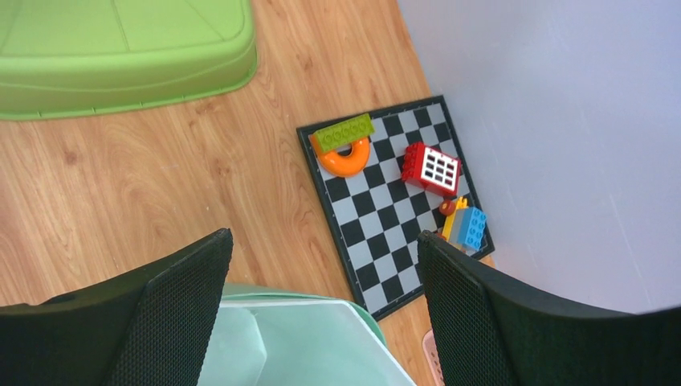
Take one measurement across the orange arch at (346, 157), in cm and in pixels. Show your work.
Physical span ~ 8.0 cm
Opposite edges: (318, 158), (368, 157)
Span in pixels = sqrt((368 - 318)**2 + (158 - 157)**2) = 50 px
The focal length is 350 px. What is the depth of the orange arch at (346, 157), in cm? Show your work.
Depth = focal length * physical span / span in pixels = 350 * 8.0 / 50 = 56.0 cm
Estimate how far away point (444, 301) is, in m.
0.112
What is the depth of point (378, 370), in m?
0.246
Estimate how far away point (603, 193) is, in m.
0.485
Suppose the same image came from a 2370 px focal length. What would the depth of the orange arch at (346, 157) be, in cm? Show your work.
Depth = focal length * physical span / span in pixels = 2370 * 8.0 / 50 = 379.2 cm
